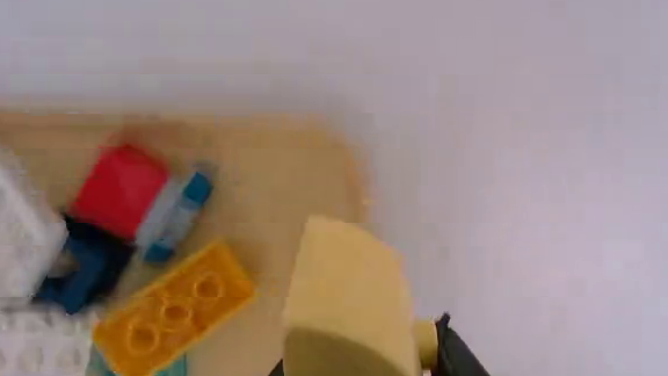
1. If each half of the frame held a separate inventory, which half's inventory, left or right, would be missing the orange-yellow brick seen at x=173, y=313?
right
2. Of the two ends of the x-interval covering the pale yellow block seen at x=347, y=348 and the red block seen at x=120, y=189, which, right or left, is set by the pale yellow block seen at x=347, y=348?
right
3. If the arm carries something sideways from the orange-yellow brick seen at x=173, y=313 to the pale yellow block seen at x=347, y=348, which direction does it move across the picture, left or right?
right
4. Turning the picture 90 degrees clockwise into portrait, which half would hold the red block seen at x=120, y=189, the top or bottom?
top
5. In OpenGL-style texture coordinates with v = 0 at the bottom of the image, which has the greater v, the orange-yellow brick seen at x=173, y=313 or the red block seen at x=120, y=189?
the red block
